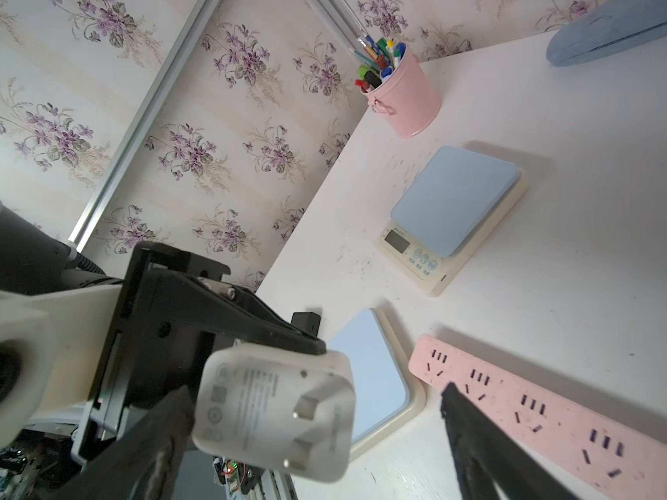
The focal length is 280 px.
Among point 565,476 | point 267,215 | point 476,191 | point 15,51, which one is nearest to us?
point 565,476

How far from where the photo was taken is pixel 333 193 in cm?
65.4

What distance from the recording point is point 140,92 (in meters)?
0.528

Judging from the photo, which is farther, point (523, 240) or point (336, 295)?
point (336, 295)

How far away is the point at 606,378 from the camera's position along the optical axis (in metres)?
0.239

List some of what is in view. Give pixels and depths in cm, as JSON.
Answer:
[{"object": "white adapter", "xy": [276, 411], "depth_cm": 9.8}]

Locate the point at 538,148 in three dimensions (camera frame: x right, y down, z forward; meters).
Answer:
(0.245, -0.114, 0.359)

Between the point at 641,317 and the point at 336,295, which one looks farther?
the point at 336,295

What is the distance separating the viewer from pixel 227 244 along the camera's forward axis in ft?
2.350

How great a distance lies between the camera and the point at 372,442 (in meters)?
0.326

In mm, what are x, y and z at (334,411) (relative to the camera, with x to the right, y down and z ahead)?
(0, 53, 99)

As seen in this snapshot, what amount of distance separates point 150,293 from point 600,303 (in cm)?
34.4

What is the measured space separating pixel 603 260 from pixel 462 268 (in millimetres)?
121

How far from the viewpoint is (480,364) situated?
0.278 metres

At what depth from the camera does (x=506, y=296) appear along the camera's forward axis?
1.029ft

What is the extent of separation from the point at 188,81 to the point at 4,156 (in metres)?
0.357

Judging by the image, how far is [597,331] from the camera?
25.4 cm

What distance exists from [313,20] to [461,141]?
463mm
